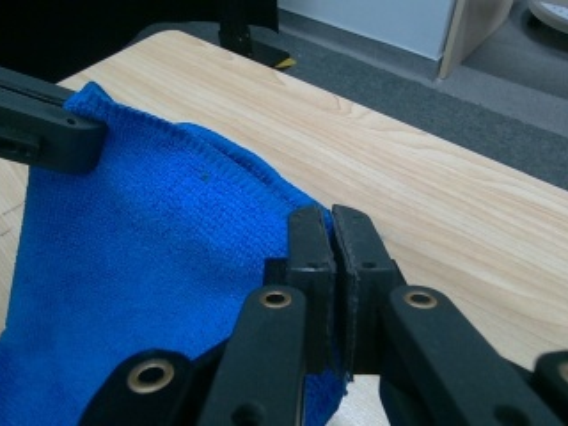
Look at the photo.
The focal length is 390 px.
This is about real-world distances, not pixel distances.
The estimated distance from point (478, 322) to point (107, 112) is 22.8 cm.
Measured from the camera, the farther of point (366, 311) and point (240, 38) is point (240, 38).
A string stretched from point (279, 251) to point (240, 38) would measure 152.6 cm.
Looking through the camera, point (279, 251) is about 10.0 cm away.
The distance between the camera and point (107, 112) comes out to 13.6 cm.
